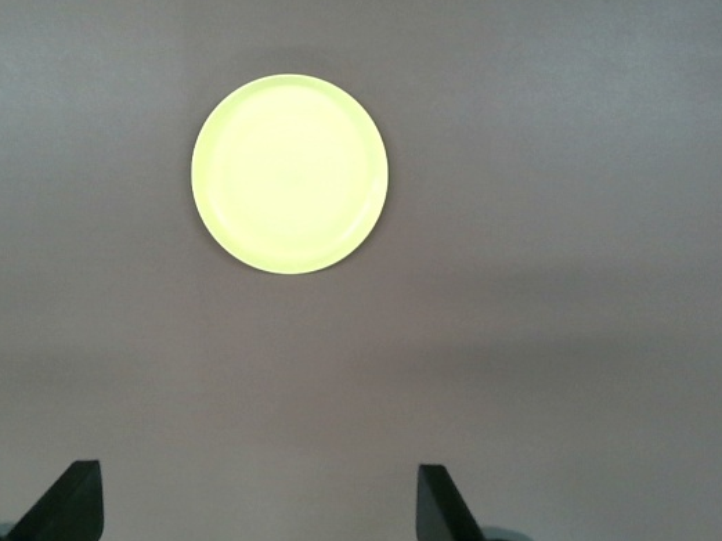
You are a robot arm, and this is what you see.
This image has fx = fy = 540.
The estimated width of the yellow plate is 0.185 m.
